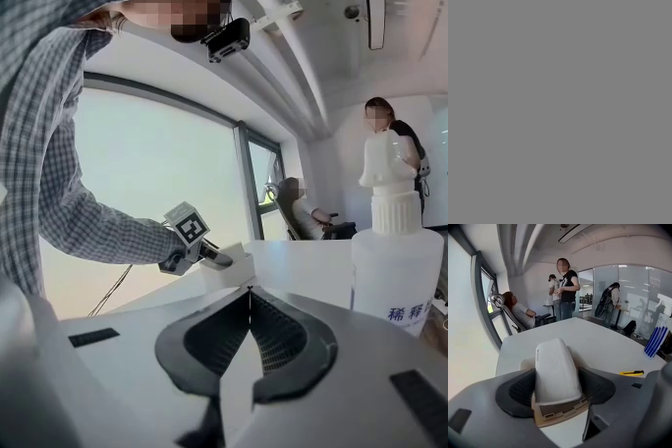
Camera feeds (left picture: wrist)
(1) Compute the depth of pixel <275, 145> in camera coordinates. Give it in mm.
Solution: 1920 mm
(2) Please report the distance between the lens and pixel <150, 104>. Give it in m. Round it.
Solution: 0.80 m
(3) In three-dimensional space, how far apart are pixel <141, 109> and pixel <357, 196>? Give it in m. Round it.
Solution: 3.22 m
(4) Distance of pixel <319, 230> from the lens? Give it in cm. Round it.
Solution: 108 cm
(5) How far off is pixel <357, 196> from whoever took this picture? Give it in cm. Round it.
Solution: 200 cm
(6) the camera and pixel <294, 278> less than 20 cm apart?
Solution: No
